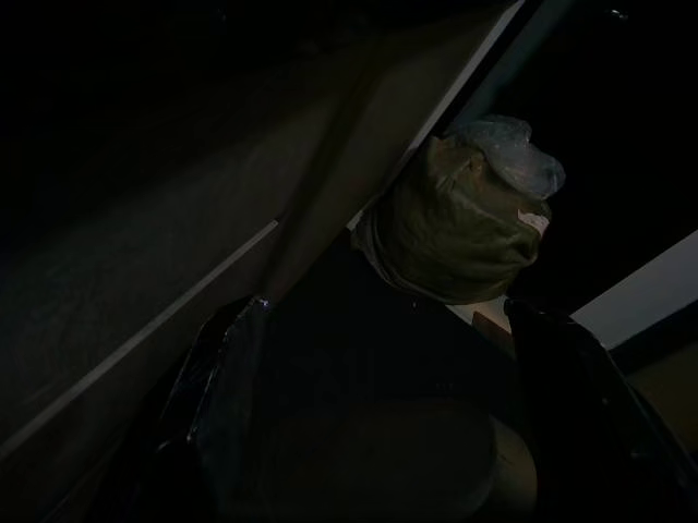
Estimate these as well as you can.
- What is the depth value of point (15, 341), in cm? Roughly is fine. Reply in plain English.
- Close to 17 centimetres.
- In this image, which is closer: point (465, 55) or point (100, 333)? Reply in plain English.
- Point (100, 333) is closer.
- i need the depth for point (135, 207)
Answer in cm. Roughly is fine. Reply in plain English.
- About 18 centimetres.
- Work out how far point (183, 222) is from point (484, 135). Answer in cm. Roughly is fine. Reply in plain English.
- 113 centimetres or so.
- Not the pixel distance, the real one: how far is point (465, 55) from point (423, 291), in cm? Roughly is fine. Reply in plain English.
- roughly 63 centimetres
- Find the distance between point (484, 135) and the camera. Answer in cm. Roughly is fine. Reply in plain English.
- It's roughly 122 centimetres from the lens.
